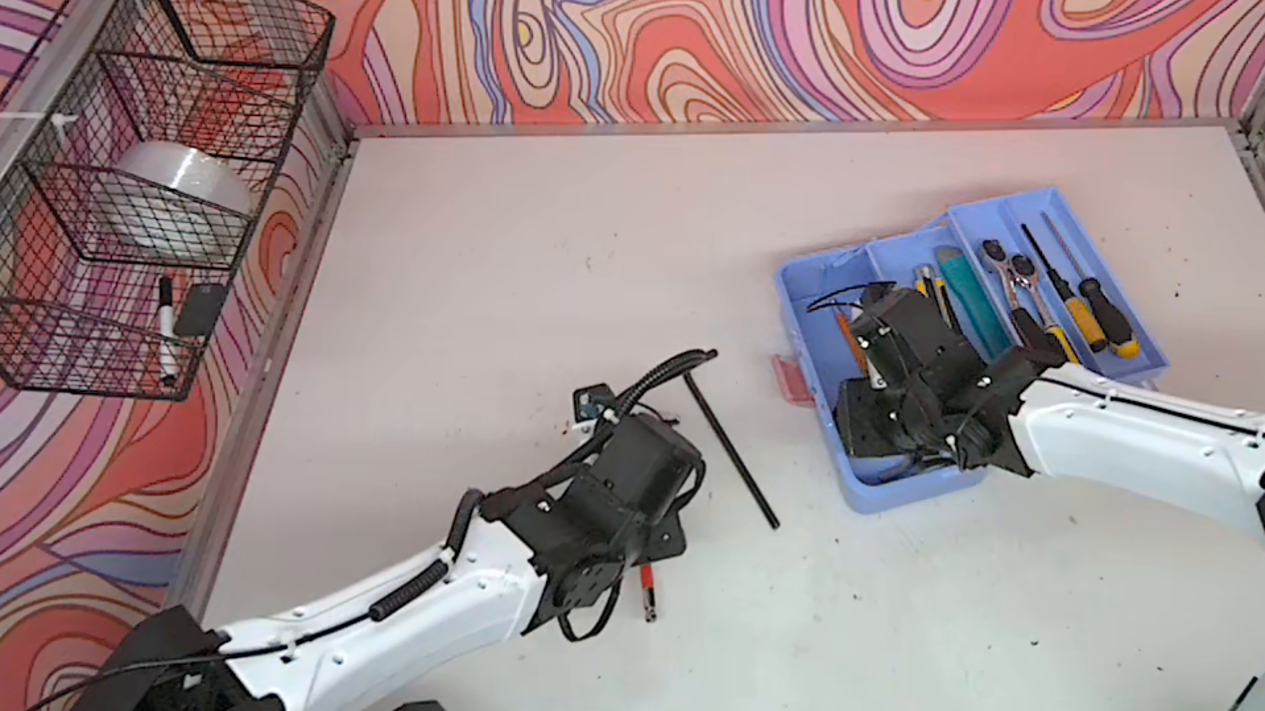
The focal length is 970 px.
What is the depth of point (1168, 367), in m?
0.88
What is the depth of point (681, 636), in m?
0.84
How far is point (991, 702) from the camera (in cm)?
82.3
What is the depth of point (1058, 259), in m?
0.97
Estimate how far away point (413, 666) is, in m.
0.52
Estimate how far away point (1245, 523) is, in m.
0.51
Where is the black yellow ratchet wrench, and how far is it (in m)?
(1025, 268), 0.949 m
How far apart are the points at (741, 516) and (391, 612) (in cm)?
46.3
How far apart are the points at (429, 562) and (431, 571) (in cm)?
0.8
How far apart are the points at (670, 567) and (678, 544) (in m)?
0.12
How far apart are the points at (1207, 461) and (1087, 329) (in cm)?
38.3
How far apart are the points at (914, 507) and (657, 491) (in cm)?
33.4
